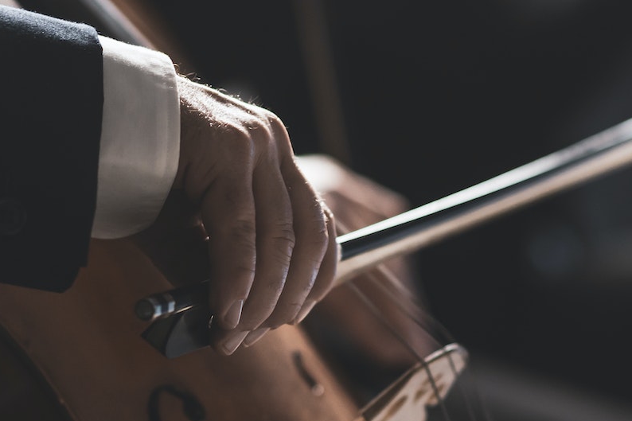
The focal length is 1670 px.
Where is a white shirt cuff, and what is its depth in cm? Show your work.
Location: (135, 138)
Endpoints: (127, 235), (142, 49)
Span in the image = √((142 − 127)² + (235 − 49)²) = 187 px
True span ≈ 7.6 cm
Distance = focal length × true span ÷ span in the image = 1670 × 7.6 ÷ 187 = 67.9 cm
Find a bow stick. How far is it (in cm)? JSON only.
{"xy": [532, 178], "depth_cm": 82.0}
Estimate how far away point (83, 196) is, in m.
0.673
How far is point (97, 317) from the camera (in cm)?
75.2
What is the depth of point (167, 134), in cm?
67.6
